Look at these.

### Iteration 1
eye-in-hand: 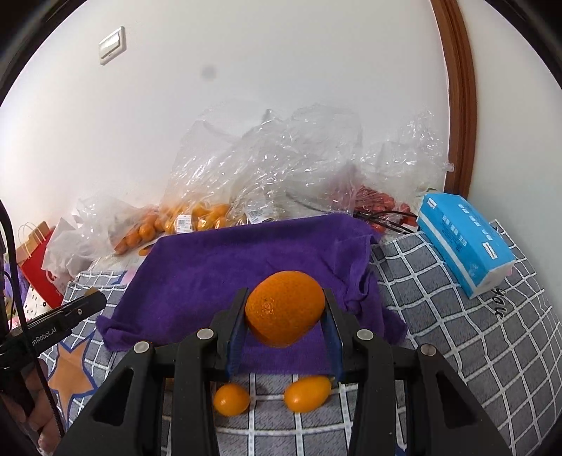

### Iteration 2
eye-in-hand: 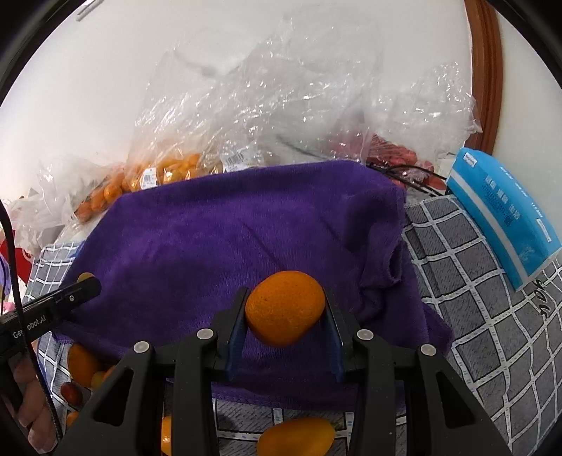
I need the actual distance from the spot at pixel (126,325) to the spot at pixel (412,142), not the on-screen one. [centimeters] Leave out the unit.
40.1

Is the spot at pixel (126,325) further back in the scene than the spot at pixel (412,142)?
no

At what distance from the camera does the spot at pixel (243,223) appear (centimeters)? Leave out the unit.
21.2

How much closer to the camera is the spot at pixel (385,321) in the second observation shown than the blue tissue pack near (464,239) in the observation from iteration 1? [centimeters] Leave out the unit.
7.2

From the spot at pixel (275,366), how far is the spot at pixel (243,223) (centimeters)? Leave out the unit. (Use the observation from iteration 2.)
13.9

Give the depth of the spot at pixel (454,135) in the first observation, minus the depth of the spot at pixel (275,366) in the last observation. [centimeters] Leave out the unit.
24.3

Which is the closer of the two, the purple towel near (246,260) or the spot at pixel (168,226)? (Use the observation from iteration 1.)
purple towel near (246,260)

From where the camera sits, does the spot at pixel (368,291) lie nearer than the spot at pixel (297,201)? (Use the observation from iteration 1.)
yes

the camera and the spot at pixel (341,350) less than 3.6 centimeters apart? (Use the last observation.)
no

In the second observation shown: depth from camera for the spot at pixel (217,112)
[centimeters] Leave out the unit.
25.8

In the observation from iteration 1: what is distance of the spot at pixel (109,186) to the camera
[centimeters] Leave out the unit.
44.3

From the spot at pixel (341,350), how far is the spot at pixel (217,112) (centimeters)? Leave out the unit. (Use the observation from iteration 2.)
31.3

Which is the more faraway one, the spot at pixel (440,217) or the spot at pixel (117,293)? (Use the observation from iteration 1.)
spot at pixel (117,293)

